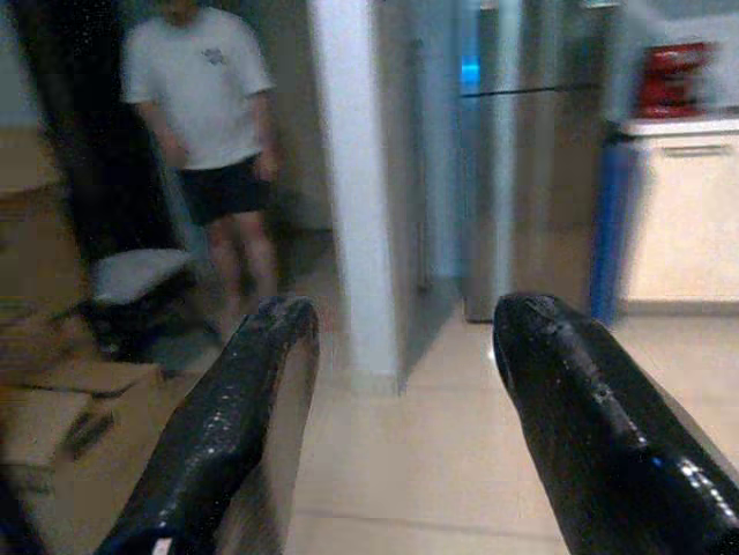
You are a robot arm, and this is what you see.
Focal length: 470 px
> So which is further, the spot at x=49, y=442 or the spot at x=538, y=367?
the spot at x=49, y=442
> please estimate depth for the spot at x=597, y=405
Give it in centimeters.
6.3 centimetres
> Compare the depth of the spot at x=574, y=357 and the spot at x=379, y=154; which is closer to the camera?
the spot at x=574, y=357
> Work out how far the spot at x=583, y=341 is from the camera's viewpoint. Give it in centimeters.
7.2 centimetres
